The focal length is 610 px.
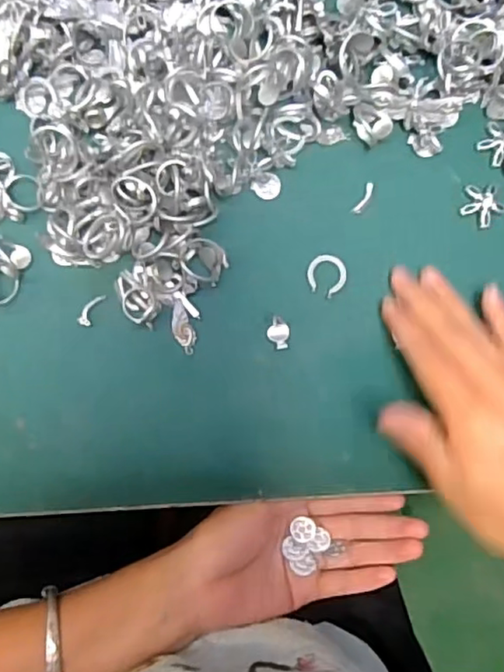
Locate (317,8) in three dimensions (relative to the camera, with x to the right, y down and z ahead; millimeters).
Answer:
(33, -170, 332)

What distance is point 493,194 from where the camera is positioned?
357 mm

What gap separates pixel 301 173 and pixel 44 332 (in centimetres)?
16.6

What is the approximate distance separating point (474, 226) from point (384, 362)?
95 mm

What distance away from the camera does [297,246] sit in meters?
0.344

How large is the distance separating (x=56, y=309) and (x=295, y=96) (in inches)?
6.95

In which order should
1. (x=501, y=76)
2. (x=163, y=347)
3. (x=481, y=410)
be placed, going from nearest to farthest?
(x=481, y=410), (x=163, y=347), (x=501, y=76)

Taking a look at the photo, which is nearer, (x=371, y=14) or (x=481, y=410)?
(x=481, y=410)

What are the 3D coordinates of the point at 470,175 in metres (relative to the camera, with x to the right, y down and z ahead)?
(0.122, -0.090, 0.359)

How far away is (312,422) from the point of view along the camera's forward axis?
330mm

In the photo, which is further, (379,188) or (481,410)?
(379,188)

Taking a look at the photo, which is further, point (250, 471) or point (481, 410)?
point (250, 471)

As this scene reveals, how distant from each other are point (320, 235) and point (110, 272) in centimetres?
11.8

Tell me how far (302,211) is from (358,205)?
31 mm

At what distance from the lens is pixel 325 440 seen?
1.075ft

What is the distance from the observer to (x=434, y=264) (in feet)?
1.148

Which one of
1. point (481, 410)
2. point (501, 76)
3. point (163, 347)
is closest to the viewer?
point (481, 410)

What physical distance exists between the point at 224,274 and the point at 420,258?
0.110m

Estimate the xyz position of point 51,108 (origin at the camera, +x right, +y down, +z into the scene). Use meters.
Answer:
(-0.109, -0.123, 0.332)

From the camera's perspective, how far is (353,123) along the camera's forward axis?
0.351m

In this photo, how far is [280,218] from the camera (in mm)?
345

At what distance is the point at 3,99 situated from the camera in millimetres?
330

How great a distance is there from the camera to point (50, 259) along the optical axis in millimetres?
326
